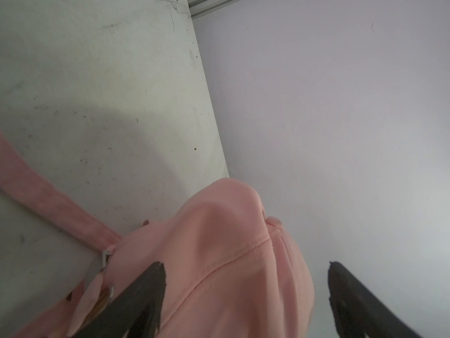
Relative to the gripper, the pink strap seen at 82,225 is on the left.
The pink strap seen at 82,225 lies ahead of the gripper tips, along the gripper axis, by 1.4 in.
